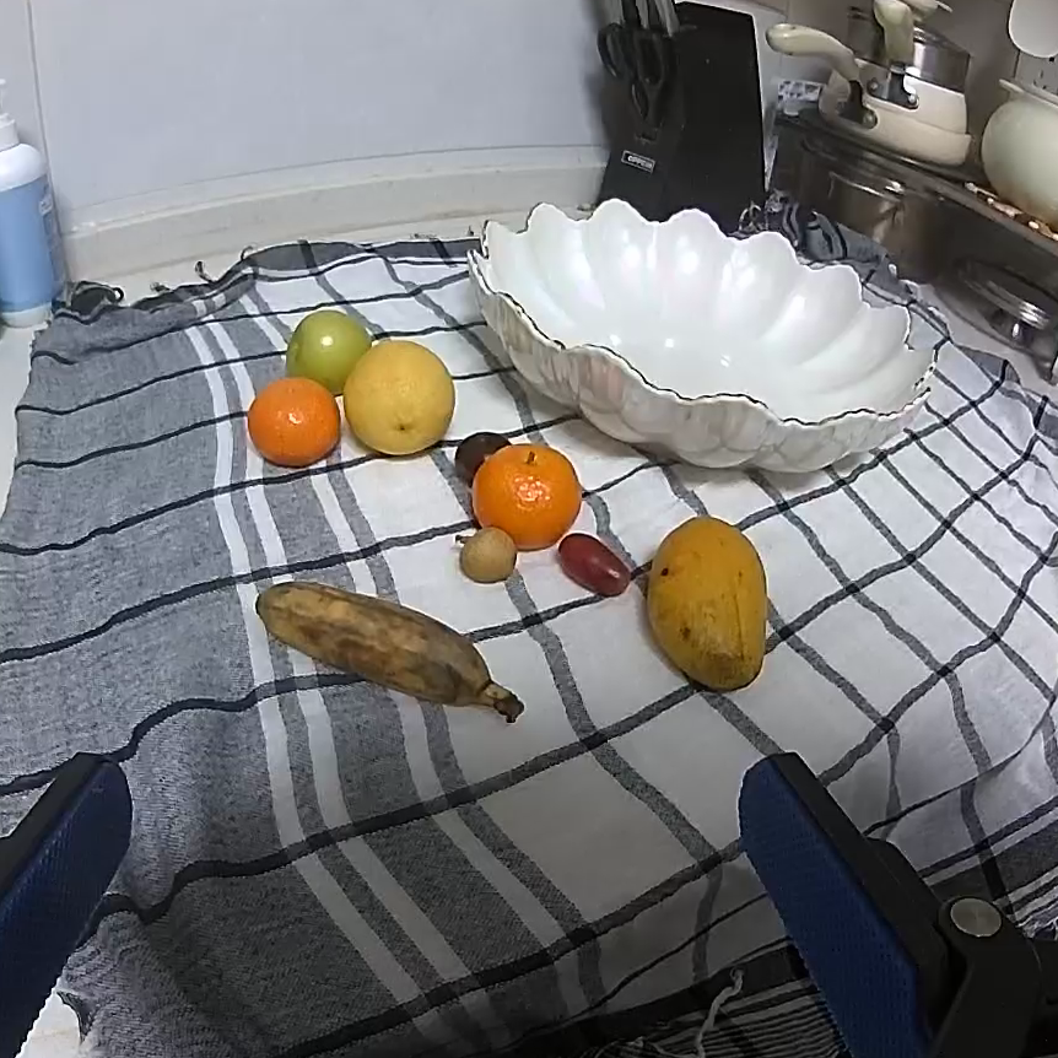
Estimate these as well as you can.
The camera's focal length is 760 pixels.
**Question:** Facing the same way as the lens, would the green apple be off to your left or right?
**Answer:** left

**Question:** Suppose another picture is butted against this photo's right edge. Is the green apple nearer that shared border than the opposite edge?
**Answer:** no

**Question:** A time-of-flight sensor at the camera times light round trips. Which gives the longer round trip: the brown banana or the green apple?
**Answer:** the green apple

